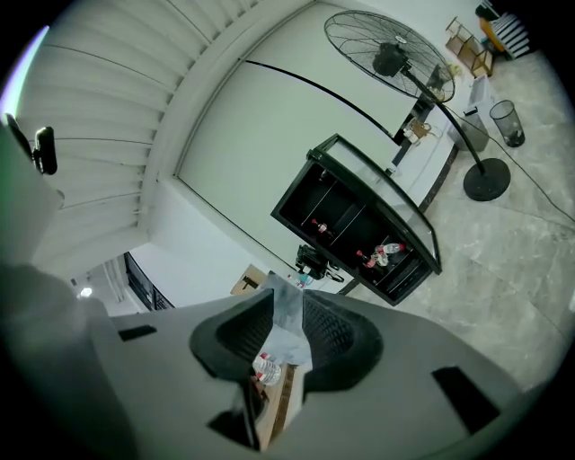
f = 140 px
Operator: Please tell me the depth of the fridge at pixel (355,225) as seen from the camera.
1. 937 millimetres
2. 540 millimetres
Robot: 1
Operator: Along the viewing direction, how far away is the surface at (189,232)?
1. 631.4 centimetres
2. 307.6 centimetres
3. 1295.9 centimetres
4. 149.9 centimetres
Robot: 4
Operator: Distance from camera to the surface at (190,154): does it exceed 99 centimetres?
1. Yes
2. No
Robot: 1
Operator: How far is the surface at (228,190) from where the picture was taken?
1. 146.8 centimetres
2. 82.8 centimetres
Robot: 1
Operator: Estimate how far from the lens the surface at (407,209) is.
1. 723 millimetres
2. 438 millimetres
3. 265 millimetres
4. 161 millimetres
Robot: 1
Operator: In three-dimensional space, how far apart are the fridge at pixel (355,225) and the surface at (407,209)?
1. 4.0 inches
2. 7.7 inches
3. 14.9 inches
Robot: 3
